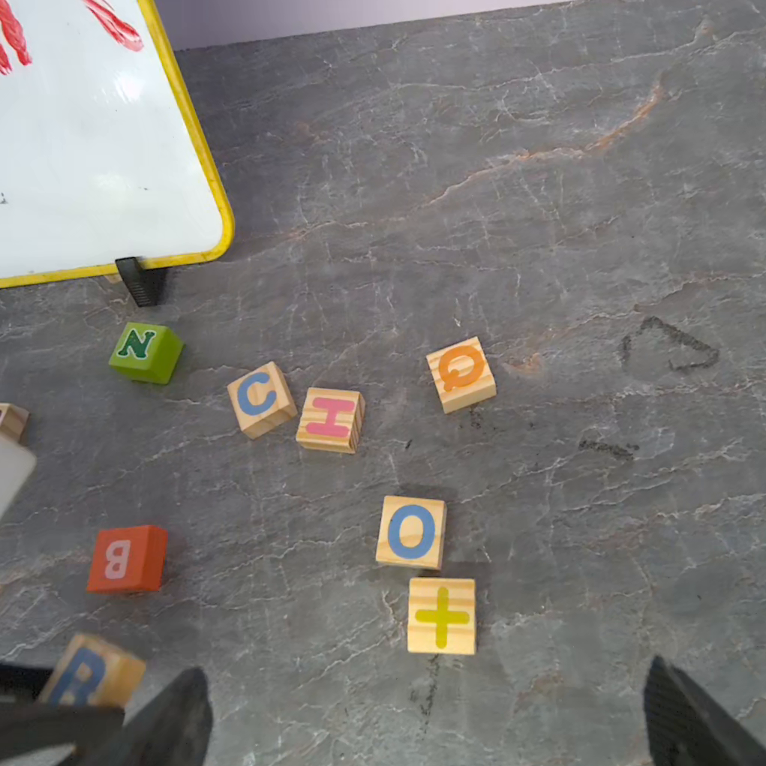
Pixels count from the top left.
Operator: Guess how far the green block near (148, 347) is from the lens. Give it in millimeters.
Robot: 300 millimeters
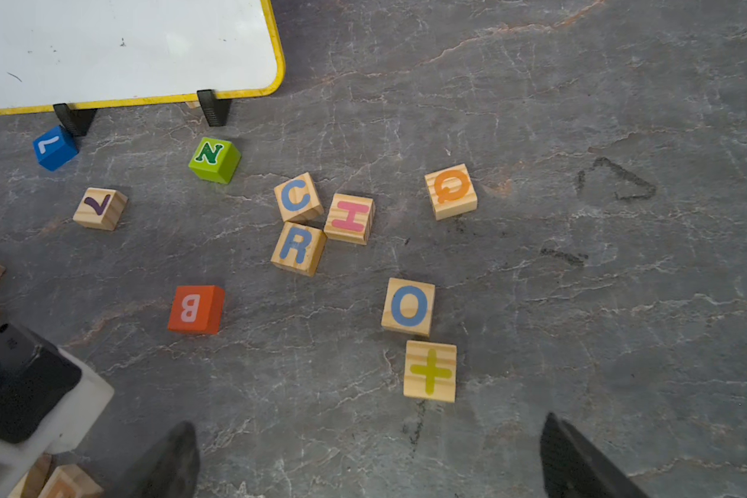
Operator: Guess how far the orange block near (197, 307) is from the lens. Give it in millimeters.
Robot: 275 millimeters
